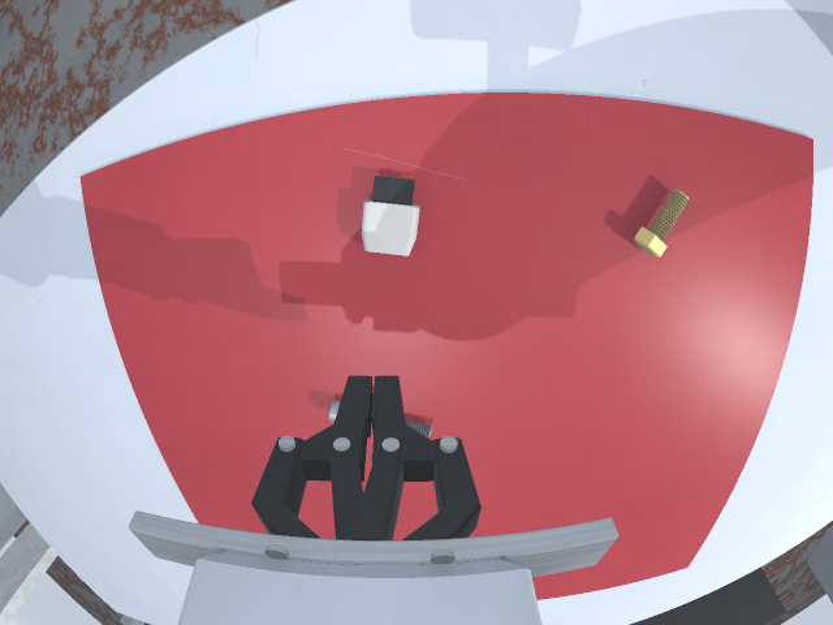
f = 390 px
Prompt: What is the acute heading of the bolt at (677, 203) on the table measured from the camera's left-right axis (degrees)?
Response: 58 degrees

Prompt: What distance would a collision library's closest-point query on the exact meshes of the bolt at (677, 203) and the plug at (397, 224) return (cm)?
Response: 8.2 centimetres

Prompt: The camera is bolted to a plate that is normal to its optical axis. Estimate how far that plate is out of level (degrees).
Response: 21 degrees

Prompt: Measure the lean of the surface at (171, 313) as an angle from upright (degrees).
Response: 90 degrees

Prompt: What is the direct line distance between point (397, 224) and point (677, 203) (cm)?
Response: 10.6 centimetres

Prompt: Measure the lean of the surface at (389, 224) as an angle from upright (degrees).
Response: 90 degrees

